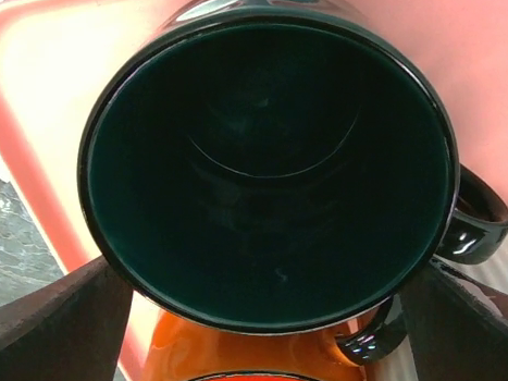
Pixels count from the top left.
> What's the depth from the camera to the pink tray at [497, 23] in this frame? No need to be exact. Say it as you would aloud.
seventeen centimetres
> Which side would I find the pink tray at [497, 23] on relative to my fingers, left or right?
right
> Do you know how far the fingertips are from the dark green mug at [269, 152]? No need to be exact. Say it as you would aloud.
five centimetres
